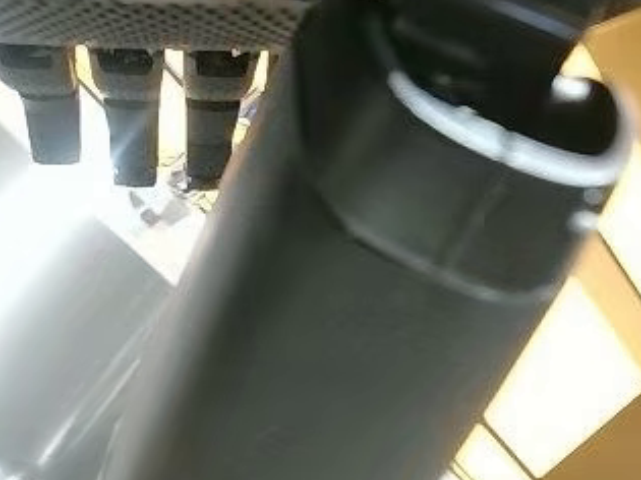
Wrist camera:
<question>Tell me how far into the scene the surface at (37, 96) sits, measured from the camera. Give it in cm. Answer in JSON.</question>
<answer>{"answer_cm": 11.7}</answer>
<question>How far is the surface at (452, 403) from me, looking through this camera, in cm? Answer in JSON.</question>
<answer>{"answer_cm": 7.0}</answer>
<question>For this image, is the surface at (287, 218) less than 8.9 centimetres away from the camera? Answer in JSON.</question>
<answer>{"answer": true}</answer>
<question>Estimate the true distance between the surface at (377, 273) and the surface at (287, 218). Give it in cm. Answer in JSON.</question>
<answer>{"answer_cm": 1.0}</answer>
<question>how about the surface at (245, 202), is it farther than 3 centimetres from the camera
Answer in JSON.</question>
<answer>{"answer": true}</answer>
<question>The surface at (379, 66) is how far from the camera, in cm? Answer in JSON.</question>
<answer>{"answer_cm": 5.6}</answer>
